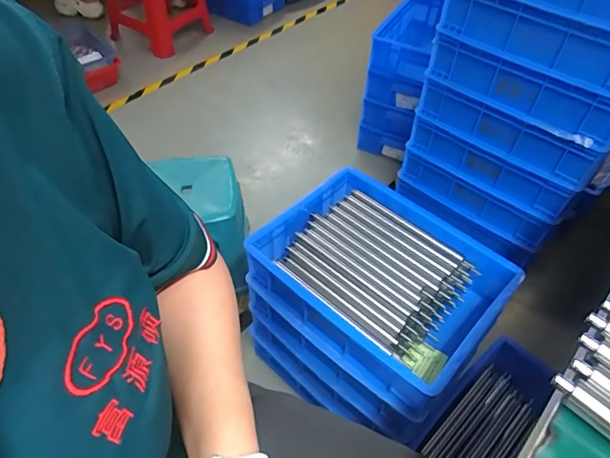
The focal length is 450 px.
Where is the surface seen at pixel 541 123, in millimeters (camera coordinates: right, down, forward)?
(465, -208, 886)

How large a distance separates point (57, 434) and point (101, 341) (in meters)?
0.042

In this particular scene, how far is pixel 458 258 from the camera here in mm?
813

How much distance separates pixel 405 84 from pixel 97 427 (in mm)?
1294

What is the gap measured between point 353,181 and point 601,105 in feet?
1.501

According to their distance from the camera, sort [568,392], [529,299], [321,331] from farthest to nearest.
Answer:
[529,299] → [321,331] → [568,392]

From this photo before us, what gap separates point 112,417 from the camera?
0.218 m

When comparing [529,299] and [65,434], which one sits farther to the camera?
[529,299]

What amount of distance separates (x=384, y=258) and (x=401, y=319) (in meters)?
0.123

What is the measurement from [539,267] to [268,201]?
829mm

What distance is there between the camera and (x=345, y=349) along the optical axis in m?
0.777

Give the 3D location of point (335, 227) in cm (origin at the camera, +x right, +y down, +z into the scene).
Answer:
(5.8, -0.3, 86.6)

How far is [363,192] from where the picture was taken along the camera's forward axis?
3.035ft

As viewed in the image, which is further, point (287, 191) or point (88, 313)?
point (287, 191)

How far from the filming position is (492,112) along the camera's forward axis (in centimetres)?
95.0

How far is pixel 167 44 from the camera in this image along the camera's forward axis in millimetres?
1952

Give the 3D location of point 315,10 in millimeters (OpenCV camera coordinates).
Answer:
(51, -1103, 2279)

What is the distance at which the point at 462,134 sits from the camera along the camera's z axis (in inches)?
40.48

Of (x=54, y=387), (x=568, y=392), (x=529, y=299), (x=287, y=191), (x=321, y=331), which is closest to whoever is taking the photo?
(x=54, y=387)

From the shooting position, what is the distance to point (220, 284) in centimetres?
36.0

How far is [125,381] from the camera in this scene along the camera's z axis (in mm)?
226

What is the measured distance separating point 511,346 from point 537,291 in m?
0.293

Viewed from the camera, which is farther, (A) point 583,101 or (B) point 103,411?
(A) point 583,101
